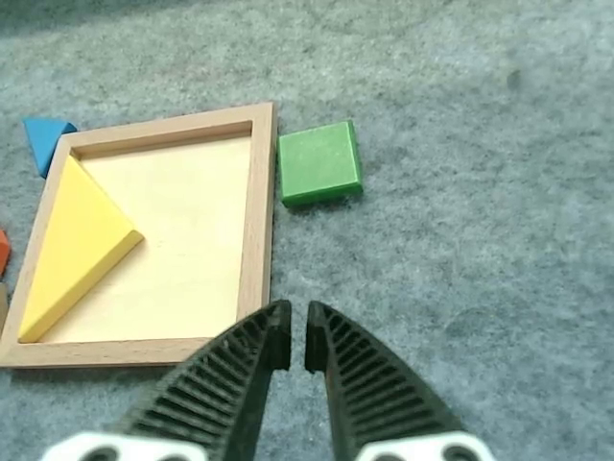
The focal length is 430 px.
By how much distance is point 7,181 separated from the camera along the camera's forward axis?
0.24 meters

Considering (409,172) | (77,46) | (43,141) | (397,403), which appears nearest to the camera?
(397,403)

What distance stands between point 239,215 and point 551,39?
161 mm

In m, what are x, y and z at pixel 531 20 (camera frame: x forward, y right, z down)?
(0.203, 0.100, -0.098)

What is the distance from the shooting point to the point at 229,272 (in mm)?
183

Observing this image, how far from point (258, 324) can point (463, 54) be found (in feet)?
0.54

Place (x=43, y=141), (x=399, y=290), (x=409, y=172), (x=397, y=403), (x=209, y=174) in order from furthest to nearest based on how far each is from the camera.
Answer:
1. (x=43, y=141)
2. (x=209, y=174)
3. (x=409, y=172)
4. (x=399, y=290)
5. (x=397, y=403)

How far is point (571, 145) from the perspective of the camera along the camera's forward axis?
0.570 ft

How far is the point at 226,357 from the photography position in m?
0.10

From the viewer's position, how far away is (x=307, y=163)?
0.19 metres

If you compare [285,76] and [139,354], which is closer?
[139,354]

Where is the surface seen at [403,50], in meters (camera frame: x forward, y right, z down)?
(0.214, 0.042, -0.089)

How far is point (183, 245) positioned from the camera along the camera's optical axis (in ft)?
0.64

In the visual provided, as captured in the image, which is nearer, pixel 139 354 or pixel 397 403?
pixel 397 403

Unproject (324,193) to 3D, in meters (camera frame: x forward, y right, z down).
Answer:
(0.182, 0.003, -0.016)

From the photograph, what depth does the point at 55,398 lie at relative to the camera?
0.18 m

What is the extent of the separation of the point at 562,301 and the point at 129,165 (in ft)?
0.67

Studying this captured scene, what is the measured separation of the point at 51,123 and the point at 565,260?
25.8 centimetres

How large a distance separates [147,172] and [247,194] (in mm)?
62

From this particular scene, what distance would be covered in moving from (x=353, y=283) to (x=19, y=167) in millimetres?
203

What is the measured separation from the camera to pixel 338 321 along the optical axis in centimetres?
11.7

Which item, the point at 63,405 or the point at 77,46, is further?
the point at 77,46

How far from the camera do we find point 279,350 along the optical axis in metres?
0.11
